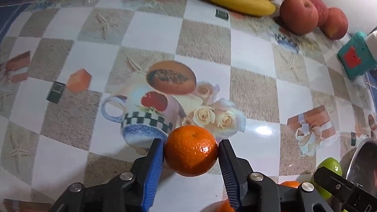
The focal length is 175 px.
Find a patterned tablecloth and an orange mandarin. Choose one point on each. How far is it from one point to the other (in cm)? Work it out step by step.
Patterned tablecloth: pixel (214, 57), depth ≈ 20.6 cm
Orange mandarin: pixel (190, 154), depth ≈ 10.8 cm
Offset in the image plane ≈ 9.1 cm
Depth offset = 20.6 − 10.8 = 9.8 cm
Total distance = √(offset in the image plane² + depth offset²) = √(9.1² + 9.8²) = 13.4 cm
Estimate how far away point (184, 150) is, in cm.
10.9
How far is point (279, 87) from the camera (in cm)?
20.7
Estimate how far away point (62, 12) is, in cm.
19.7
